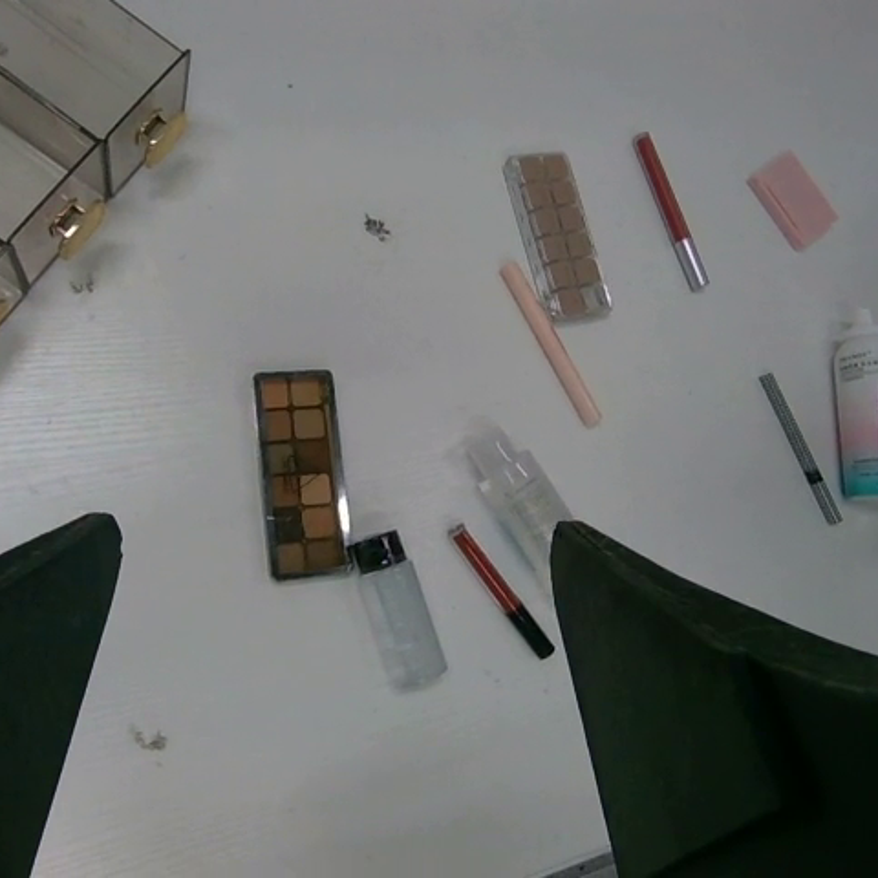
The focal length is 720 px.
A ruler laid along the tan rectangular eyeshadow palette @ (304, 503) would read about 12.7 centimeters.
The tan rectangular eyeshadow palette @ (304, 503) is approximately 5.0 centimeters in width.
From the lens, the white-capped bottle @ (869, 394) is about 54.7 centimeters away.
